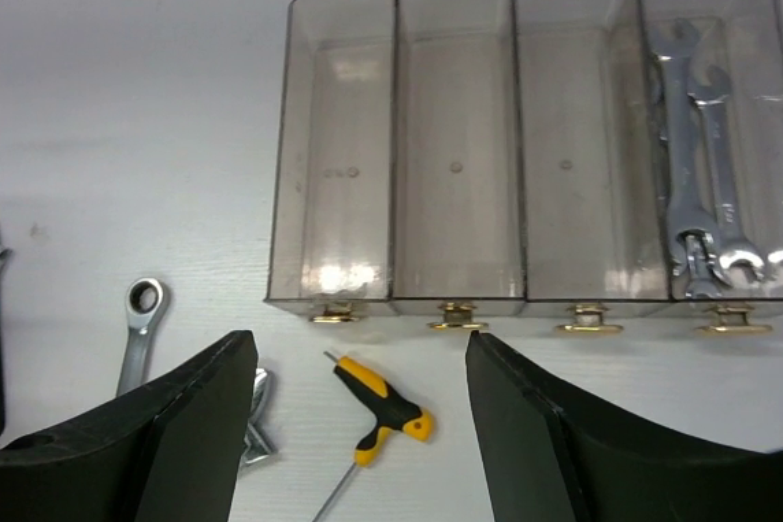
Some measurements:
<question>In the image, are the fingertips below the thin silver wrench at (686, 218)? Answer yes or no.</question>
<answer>Yes.</answer>
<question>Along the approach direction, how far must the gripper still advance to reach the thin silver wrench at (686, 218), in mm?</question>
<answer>178</answer>
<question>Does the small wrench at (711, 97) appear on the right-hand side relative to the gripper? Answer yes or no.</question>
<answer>Yes.</answer>
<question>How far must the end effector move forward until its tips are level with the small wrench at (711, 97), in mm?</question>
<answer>255</answer>
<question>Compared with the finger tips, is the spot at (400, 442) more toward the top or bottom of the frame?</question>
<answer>Bottom.</answer>
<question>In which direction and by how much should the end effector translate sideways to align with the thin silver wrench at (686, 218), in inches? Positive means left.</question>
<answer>-8.6</answer>
